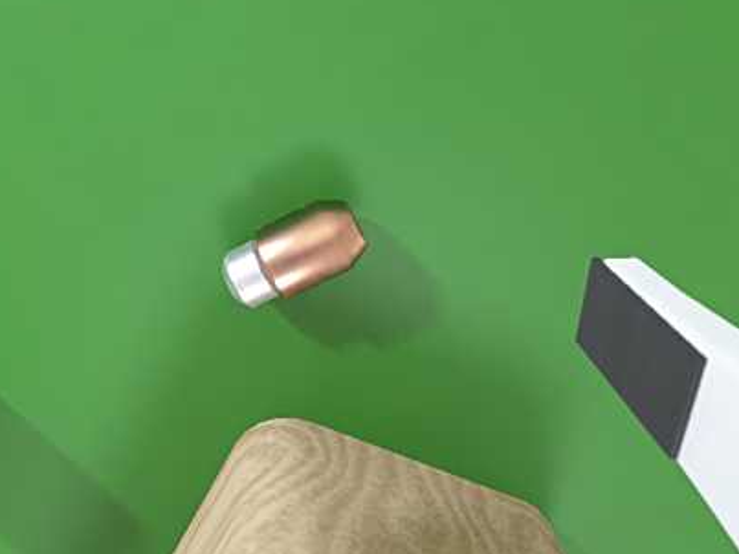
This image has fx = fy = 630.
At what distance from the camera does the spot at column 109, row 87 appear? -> 6 in
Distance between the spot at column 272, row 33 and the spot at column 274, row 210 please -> 2 in
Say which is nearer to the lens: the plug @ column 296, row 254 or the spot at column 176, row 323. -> the plug @ column 296, row 254
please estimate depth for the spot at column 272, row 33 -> 7 in
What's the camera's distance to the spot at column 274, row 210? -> 7 in
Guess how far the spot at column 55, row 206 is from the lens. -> 7 in
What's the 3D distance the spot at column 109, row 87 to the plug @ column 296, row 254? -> 3 in
